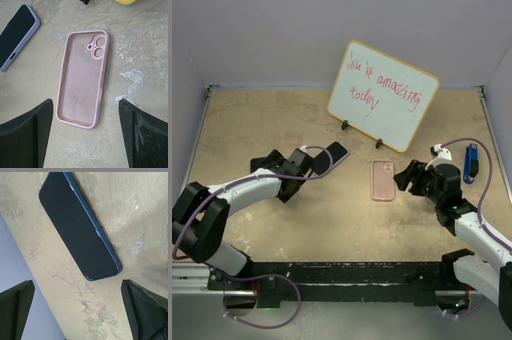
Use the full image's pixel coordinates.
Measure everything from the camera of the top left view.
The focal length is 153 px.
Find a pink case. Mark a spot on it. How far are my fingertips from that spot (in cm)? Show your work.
Where the fingertips would meet: pixel (85, 102), depth ~ 15.0 cm
Pink case: pixel (81, 70), depth ~ 25.1 cm
Ahead = object depth - fingertip depth = 25.1 - 15.0 = 10.1 cm
Right of the fingertips ~ -0.8 cm
Down from the fingertips ~ -4.2 cm
Total distance = sqrt(ahead**2 + right**2 + down**2) = sqrt(10.1**2 + (-0.8)**2 + (-4.2)**2) = 11.0 cm
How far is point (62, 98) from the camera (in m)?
0.264
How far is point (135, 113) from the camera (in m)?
0.102
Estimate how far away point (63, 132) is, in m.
0.257
